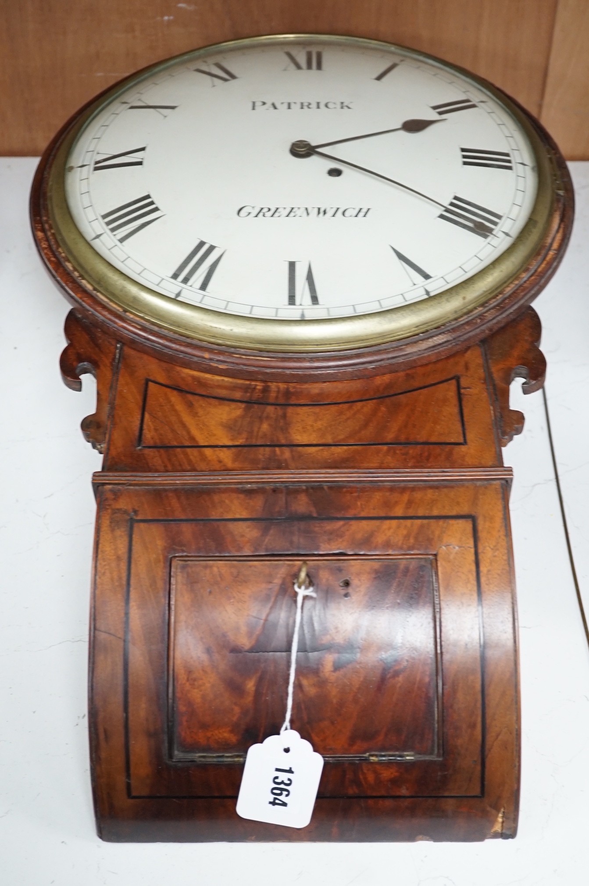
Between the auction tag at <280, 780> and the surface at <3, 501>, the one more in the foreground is the auction tag at <280, 780>.
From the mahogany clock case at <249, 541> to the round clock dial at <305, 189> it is 24.5 cm.
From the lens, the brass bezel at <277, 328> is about 102.5 cm away.
